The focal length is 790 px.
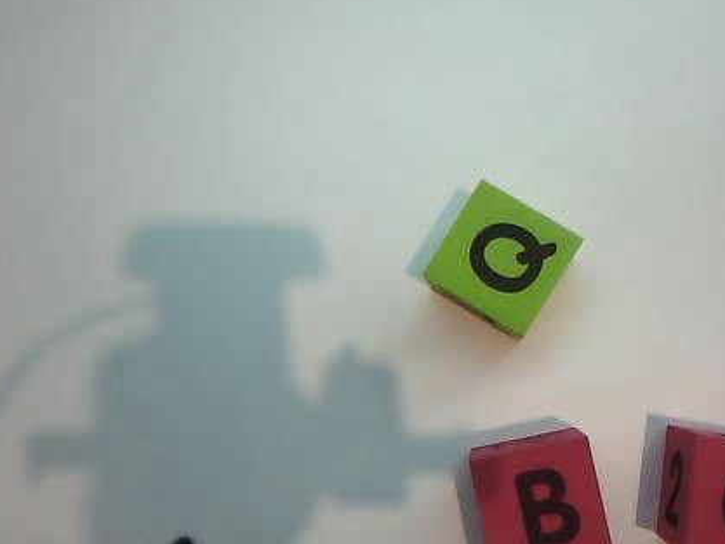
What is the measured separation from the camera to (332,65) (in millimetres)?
407

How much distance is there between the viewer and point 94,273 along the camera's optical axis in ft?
1.359

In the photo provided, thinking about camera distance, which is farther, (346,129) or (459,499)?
(346,129)

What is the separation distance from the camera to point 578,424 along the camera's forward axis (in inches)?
14.50

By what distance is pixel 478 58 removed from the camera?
396 millimetres

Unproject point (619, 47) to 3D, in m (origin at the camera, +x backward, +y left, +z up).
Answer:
(-0.385, -0.129, 0.113)

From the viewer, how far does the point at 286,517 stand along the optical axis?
38.5 centimetres

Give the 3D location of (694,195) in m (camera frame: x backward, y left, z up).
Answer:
(-0.371, -0.162, 0.037)

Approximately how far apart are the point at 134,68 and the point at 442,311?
0.204m

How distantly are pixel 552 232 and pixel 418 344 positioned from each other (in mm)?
93

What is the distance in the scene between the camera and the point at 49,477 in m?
0.406

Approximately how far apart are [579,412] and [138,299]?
22.4cm

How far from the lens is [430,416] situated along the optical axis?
0.380 metres

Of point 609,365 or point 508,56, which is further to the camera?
point 508,56

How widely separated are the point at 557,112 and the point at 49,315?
274 mm

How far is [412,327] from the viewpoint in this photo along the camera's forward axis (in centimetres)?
38.6

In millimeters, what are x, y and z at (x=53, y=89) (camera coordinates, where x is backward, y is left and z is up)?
(-429, 160, 95)

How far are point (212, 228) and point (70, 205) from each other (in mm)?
75

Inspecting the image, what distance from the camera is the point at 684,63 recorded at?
0.379 m

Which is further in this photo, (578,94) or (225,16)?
(225,16)

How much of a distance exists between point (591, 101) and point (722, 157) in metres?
0.069
